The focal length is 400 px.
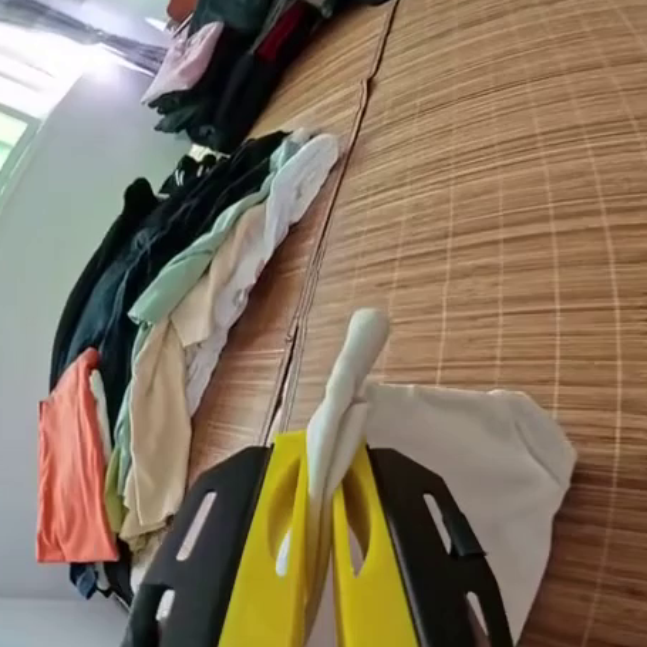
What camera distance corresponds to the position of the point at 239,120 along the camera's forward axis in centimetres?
125.1

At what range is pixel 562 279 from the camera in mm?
381

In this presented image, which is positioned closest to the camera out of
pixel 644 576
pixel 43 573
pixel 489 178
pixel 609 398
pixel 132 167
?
pixel 644 576

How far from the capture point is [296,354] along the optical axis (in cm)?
60.0

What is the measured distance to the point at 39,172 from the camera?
5.970 feet

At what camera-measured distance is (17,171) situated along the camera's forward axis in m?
1.749

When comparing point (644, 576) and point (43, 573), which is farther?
point (43, 573)

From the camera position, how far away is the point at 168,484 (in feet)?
2.192

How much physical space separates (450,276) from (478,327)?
0.273ft

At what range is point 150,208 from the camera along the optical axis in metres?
1.065

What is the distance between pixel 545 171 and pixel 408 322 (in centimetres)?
26.2

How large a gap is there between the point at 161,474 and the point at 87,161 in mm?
2056

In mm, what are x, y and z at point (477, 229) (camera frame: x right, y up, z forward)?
(186, 124, 482)

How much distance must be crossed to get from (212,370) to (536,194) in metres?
0.614

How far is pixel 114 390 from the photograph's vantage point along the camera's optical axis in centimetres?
74.9

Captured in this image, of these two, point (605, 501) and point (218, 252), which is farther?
point (218, 252)

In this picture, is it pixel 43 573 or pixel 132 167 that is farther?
pixel 132 167

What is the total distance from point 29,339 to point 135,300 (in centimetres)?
143.3

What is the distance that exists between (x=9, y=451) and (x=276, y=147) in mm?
1831

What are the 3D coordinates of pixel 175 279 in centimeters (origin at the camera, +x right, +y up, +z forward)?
(-25.9, 8.8, 69.8)

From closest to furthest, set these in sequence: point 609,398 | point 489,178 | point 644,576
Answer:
1. point 644,576
2. point 609,398
3. point 489,178

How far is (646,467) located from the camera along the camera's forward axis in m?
0.252

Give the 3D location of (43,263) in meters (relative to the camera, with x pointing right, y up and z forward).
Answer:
(-1.398, 0.399, 1.787)
